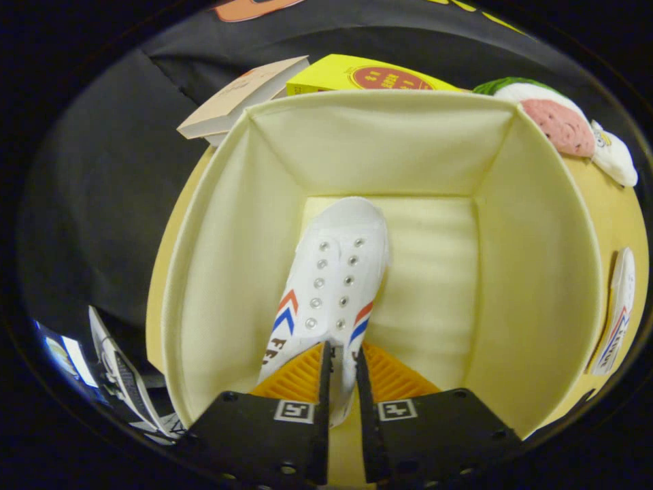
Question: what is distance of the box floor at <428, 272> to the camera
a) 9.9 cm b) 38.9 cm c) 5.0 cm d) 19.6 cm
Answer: d

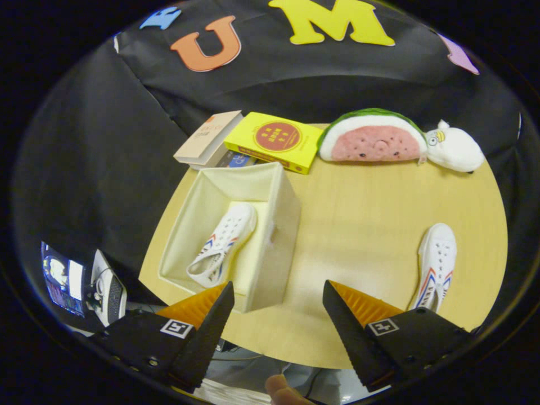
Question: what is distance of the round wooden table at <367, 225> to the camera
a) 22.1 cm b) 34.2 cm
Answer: b

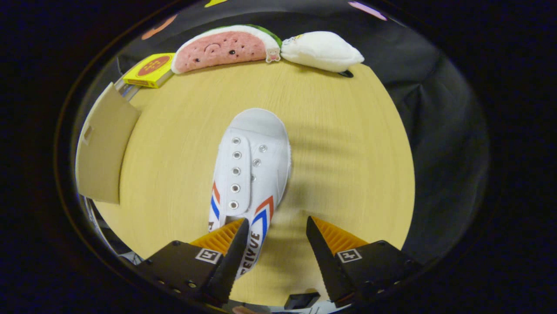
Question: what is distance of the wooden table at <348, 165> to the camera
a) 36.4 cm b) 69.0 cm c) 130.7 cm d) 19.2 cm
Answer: d

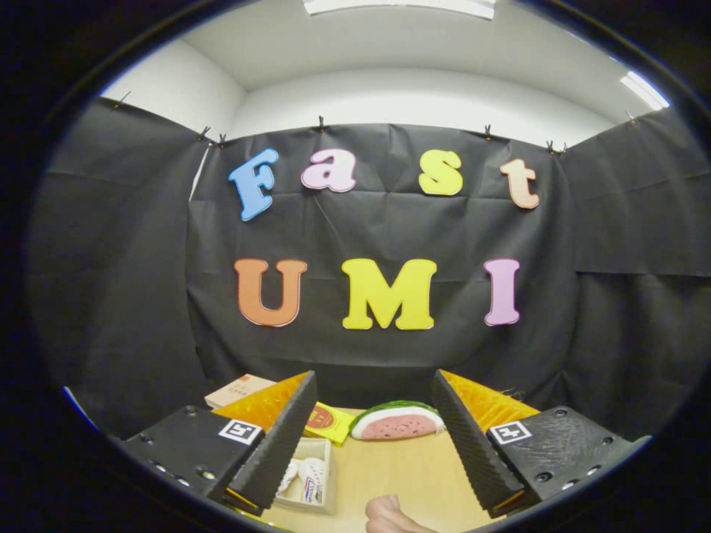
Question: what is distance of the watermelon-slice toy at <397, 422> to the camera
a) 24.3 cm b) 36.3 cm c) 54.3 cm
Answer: c

